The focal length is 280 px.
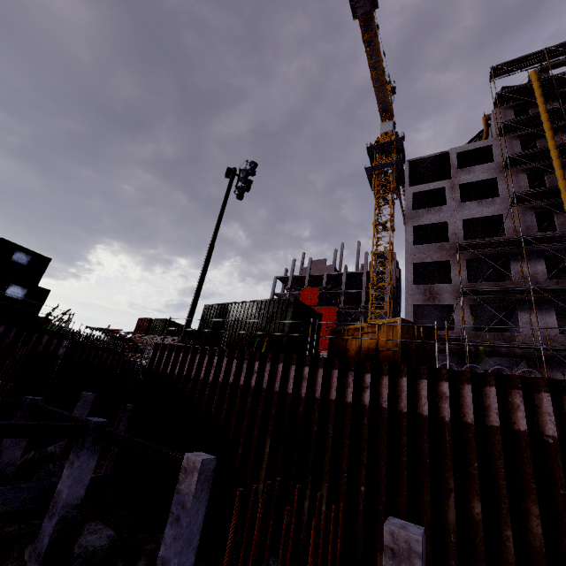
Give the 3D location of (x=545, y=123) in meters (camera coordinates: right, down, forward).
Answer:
(21.06, -12.82, 22.73)

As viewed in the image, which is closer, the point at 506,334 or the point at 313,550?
the point at 313,550

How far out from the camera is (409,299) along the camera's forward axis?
24.4 metres

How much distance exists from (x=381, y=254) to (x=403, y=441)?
35.9 metres

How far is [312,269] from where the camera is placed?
64.9 metres

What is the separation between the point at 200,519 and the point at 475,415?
23.8ft

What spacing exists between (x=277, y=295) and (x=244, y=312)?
49.6 m

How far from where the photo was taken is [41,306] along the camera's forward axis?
1830 cm

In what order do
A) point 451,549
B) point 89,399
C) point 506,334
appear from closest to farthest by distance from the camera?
point 451,549
point 89,399
point 506,334

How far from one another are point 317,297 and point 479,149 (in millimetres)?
37817

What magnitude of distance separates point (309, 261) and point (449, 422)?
54.6m

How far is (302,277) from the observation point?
61406 mm

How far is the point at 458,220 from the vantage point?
82.6 ft

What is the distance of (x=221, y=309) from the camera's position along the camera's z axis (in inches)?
579

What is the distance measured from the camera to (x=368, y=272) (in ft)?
178

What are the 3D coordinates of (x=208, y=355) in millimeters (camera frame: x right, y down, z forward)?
(-3070, 2961, 11625)

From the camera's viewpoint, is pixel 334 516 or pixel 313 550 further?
pixel 334 516

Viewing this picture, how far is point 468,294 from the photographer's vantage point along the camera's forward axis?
22.0m

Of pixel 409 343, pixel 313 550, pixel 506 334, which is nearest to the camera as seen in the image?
pixel 313 550

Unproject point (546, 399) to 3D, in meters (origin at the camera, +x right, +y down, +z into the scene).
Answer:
(5.99, 2.65, 6.45)

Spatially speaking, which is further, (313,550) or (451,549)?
(451,549)

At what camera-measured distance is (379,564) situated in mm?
6605

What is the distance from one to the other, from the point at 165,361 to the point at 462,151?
32.1 meters
